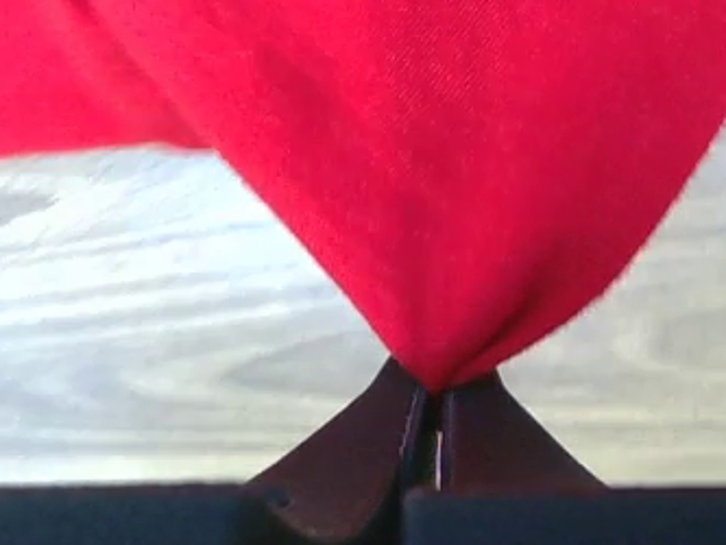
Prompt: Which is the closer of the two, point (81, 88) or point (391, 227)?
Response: point (391, 227)

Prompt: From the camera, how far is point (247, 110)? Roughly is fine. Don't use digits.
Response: sixteen centimetres

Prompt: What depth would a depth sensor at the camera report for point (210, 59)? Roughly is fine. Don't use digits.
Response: seventeen centimetres

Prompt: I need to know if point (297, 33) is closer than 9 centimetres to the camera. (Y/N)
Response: N

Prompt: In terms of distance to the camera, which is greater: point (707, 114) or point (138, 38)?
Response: point (138, 38)

